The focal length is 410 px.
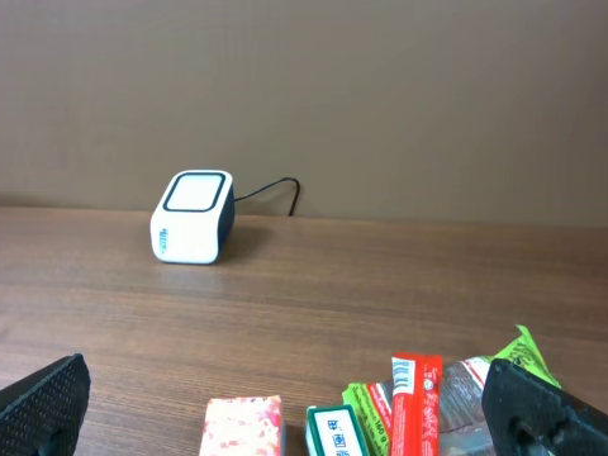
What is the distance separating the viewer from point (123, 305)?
17.35 inches

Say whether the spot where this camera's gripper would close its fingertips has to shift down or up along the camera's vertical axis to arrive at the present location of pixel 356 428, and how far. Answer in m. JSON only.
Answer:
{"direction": "down", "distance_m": 0.095}

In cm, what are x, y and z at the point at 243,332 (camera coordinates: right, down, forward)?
(-5.9, 10.2, 39.8)

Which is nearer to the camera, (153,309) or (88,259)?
(153,309)

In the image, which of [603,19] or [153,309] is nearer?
[153,309]

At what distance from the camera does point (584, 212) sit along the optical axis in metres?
0.579

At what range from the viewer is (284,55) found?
0.550 m

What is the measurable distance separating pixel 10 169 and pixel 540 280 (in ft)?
2.732

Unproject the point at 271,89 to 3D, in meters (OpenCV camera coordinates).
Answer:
(-0.046, -0.194, 0.572)

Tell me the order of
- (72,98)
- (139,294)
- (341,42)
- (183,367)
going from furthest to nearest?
(72,98) → (341,42) → (139,294) → (183,367)

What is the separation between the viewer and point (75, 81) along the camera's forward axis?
0.612 metres

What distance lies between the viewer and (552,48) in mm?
502

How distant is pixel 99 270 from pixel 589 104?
25.57 inches

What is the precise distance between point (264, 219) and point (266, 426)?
0.398 meters

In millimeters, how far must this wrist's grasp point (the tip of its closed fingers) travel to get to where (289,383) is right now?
261

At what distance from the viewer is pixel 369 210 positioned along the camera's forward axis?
2.058 ft

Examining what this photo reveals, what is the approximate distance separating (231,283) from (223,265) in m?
0.044

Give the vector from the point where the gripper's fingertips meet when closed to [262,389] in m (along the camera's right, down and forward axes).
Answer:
(-0.029, 0.097, 0.239)

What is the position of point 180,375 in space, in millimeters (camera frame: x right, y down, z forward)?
(-106, 127, 347)

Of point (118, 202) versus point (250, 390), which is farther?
point (118, 202)

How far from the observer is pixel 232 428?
263mm

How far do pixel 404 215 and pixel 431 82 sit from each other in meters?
0.190

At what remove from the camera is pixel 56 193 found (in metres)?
0.705

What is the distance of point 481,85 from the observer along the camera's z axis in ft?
1.741

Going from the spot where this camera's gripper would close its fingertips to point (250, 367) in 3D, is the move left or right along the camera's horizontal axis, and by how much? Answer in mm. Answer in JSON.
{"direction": "left", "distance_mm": 42}

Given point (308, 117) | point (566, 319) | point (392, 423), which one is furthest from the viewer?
point (308, 117)

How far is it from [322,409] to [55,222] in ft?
1.898
